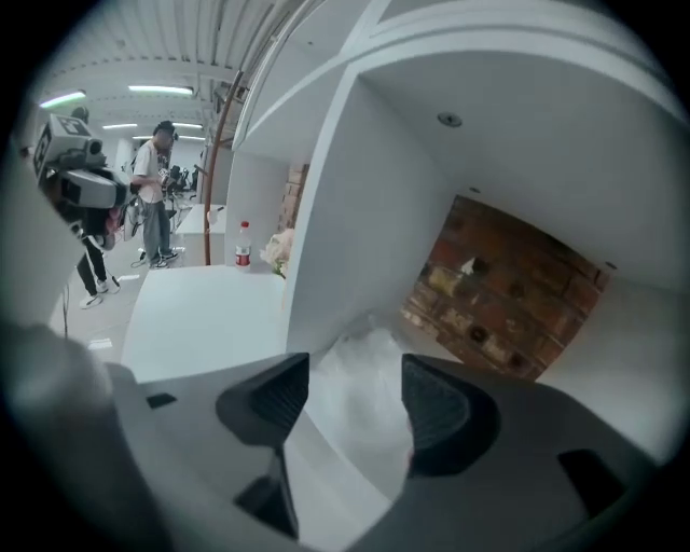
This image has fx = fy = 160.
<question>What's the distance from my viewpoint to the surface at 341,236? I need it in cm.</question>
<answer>approx. 11.1 cm</answer>
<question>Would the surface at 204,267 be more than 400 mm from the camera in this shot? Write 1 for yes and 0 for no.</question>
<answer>1</answer>
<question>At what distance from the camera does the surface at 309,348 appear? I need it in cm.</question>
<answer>approx. 15.9 cm</answer>
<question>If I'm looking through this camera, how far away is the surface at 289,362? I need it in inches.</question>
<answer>approx. 3.1 in</answer>
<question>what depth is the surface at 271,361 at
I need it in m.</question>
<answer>approx. 0.074 m</answer>
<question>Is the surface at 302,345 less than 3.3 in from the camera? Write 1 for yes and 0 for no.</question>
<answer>0</answer>
